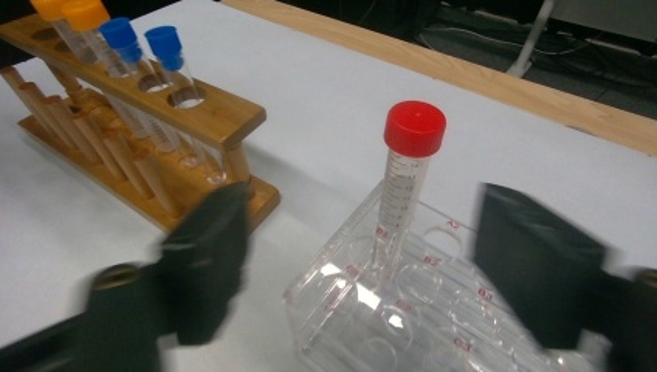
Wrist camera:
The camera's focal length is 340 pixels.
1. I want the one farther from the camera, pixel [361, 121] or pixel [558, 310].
pixel [361, 121]
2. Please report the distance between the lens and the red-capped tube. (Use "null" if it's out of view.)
0.130 metres
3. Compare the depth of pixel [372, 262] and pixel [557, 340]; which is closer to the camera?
pixel [557, 340]
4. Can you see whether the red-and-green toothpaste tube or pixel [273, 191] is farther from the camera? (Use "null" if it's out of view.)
null
